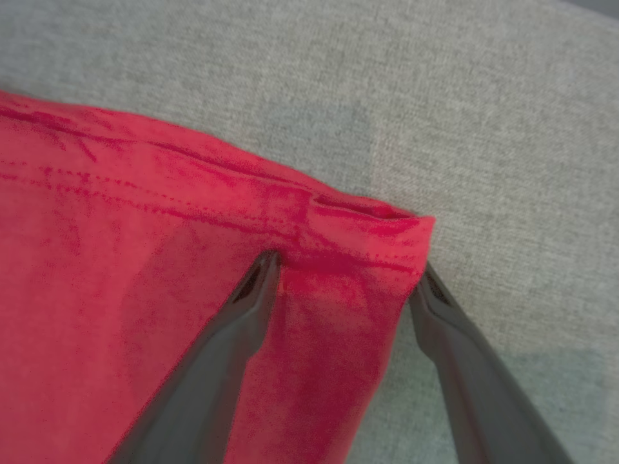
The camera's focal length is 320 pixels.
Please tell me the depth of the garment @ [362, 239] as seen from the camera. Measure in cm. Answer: 8.9cm.
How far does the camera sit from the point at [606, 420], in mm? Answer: 90mm.
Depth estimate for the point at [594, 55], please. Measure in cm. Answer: 8.6cm.
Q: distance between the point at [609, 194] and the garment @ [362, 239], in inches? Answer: 2.8in.
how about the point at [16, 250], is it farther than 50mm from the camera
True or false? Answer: True.
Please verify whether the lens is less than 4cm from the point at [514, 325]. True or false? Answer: False.
